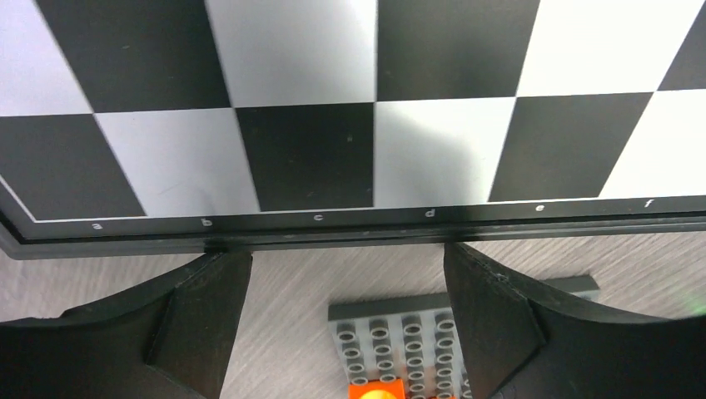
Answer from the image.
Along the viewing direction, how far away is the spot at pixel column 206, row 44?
~9.9 cm

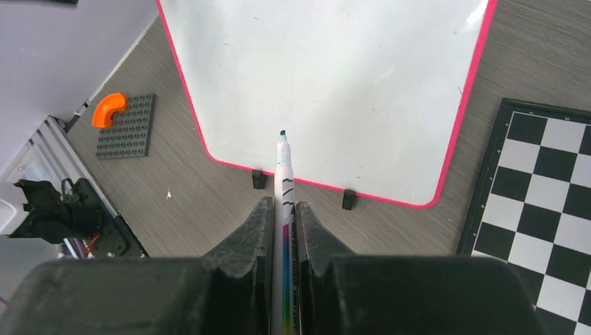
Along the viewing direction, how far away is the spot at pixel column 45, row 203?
~46.3 cm

